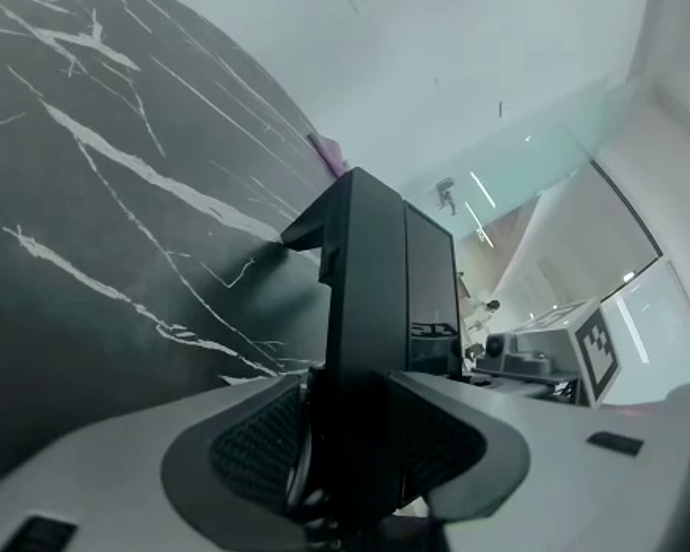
Please tell me the depth of the phone near (371,287) as seen from the camera. Tell me briefly.

Approximately 12.3 centimetres.

How far is point (528,154) from me, looking through this camera? Tell me briefly.

Estimated at 105.0 centimetres.

Compute the norm of the vector from point (508,346) to the phone near (371,287). Tell me briefly.

Straight line: 13.5 centimetres.

Point (473,205) vs point (390,364): is the first one farther from the camera?

Yep

Looking at this photo, what's the depth of point (183,120)? Tell me briefly.

Approximately 14.7 centimetres.

What's the range from the camera to point (527,233)? Answer in a sentence.

I'd estimate 268.5 centimetres.

